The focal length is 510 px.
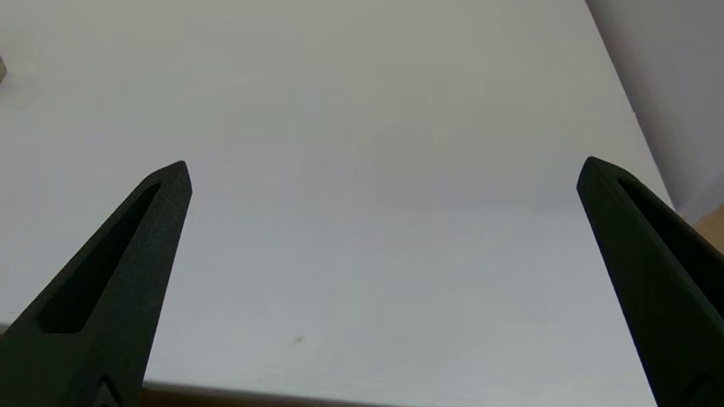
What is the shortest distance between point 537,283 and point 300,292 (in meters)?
0.168

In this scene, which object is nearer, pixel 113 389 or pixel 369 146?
pixel 113 389

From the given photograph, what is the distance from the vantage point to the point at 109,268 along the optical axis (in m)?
0.092

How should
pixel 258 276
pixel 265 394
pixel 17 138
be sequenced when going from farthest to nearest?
pixel 17 138, pixel 258 276, pixel 265 394

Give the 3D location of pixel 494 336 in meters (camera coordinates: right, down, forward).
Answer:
(0.086, 0.087, 0.333)

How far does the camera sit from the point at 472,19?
58.9 centimetres

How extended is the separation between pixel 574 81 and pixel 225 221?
0.391 meters

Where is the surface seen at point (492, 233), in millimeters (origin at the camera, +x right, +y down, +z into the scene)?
(99, 23, 389)

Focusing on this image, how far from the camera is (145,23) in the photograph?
502 millimetres

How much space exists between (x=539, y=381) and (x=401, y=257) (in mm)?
118

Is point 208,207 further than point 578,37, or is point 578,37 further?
point 578,37

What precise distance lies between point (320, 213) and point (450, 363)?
0.459 ft

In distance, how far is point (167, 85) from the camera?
446 mm

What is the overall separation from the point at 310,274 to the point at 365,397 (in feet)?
0.290

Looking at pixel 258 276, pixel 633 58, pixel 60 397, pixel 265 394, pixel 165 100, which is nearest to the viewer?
pixel 60 397

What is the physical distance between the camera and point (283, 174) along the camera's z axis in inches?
15.64

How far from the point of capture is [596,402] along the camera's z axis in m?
0.313

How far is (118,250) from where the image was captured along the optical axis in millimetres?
95

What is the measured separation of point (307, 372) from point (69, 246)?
0.597ft

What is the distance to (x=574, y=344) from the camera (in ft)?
1.108

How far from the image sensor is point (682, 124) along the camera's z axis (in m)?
0.471

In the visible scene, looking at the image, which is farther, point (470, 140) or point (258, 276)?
point (470, 140)

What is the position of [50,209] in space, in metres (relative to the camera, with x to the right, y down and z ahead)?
(-0.220, 0.004, 0.345)
